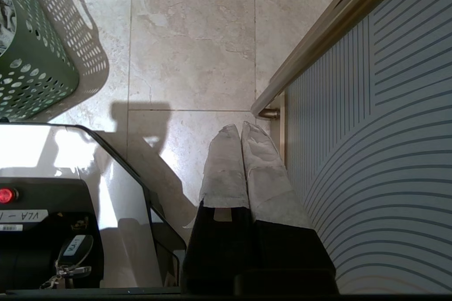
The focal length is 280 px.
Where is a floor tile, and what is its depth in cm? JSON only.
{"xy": [192, 19], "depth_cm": 74.5}
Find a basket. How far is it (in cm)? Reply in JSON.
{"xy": [28, 79], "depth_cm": 52.3}
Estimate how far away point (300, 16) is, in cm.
75.4
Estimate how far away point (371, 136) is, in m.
0.306
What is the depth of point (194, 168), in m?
0.723
